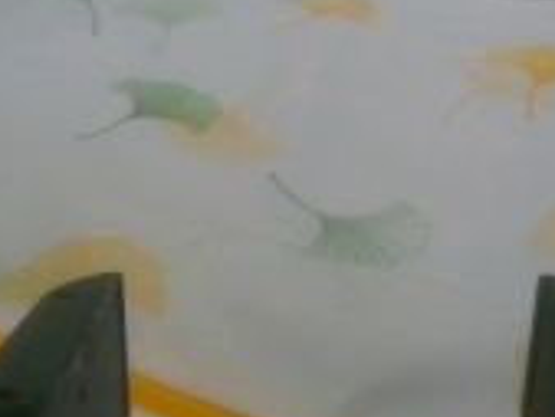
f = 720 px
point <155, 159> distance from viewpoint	29.7 cm
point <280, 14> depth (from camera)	39.3 cm
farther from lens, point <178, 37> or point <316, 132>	point <178, 37>
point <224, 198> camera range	27.7 cm
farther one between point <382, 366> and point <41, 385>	point <382, 366>
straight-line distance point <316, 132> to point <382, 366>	12.3 cm
